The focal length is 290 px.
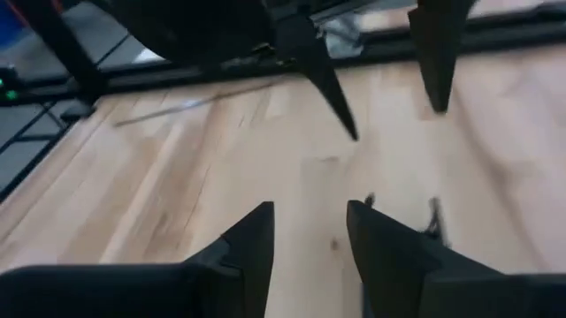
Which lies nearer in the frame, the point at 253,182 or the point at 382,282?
the point at 382,282

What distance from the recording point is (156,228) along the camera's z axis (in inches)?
11.59

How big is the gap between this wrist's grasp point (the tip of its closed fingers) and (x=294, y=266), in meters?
0.139

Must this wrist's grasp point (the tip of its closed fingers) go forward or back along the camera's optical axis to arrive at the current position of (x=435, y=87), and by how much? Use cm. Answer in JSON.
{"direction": "forward", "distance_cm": 9.5}

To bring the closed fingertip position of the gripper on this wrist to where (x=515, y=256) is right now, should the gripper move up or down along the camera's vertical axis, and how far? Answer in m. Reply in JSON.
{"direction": "down", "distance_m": 0.050}

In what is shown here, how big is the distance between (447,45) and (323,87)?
0.086m

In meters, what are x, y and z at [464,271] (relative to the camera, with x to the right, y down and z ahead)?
(0.036, 0.022, 0.057)

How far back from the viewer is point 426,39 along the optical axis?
194 mm

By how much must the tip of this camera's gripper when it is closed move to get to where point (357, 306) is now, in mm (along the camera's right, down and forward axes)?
(40, 84, 89)

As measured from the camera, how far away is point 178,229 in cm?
28.7

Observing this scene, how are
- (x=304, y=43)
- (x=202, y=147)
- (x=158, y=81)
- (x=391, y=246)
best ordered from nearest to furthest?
(x=391, y=246), (x=304, y=43), (x=202, y=147), (x=158, y=81)

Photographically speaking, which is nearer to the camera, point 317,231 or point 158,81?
point 317,231

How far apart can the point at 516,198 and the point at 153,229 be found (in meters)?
0.334

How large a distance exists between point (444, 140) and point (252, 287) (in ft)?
0.944

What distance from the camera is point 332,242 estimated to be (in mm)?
238

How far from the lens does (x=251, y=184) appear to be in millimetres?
309

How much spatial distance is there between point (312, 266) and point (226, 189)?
0.427 feet

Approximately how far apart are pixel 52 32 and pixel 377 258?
558 millimetres

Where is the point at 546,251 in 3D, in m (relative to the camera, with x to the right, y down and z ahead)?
(0.185, 0.064, 0.200)

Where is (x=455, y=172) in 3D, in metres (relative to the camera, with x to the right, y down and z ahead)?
(0.158, 0.011, 0.264)

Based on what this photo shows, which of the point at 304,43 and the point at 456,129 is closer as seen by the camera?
the point at 304,43

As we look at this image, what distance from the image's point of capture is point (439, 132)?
0.984 feet

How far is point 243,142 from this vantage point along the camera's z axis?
363 mm

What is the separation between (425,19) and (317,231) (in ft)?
0.586

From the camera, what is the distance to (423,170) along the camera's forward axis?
0.272 metres

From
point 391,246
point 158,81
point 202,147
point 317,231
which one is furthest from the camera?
point 158,81

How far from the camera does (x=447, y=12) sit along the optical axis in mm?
180
